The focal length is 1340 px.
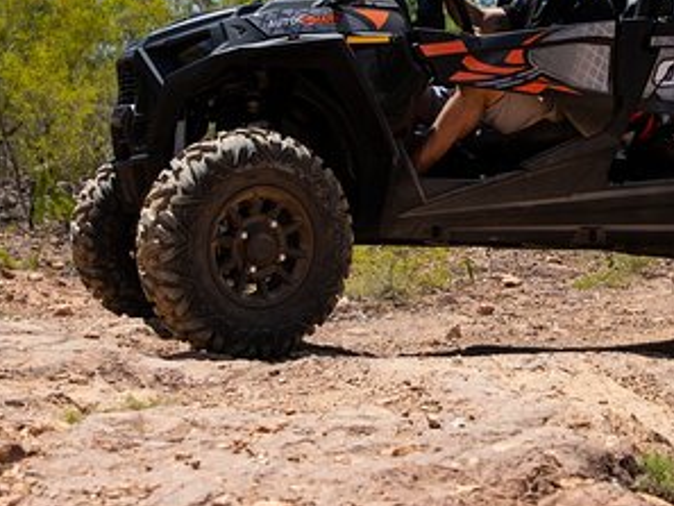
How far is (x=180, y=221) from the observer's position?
192 inches

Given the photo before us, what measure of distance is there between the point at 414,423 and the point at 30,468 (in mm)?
1059

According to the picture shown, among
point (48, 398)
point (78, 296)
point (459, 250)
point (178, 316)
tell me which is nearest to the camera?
point (48, 398)

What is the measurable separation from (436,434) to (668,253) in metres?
2.77

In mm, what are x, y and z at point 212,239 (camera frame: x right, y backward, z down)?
(-457, -4962, -53)

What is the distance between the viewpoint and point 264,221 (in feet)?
16.6

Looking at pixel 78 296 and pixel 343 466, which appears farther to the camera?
pixel 78 296

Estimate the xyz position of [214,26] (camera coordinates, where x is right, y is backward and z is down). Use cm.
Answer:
(-47, -515, -88)

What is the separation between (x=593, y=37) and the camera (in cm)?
564

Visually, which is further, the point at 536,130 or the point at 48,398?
the point at 536,130

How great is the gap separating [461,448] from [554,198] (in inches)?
94.1

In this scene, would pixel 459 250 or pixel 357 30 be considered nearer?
pixel 357 30

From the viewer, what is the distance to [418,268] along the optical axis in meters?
9.15

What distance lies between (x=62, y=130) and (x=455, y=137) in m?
5.93

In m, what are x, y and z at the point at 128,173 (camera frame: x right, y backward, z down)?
(-0.84, -5.45, -0.32)

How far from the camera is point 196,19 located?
17.4ft

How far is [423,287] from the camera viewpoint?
8.84 meters

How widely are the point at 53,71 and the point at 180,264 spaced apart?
21.8 ft

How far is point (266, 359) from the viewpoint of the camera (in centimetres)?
508

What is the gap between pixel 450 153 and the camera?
5.74m

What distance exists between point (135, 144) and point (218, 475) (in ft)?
8.11

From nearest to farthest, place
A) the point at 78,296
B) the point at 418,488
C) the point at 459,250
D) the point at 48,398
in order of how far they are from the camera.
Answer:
the point at 418,488
the point at 48,398
the point at 78,296
the point at 459,250

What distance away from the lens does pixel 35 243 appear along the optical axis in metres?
9.82
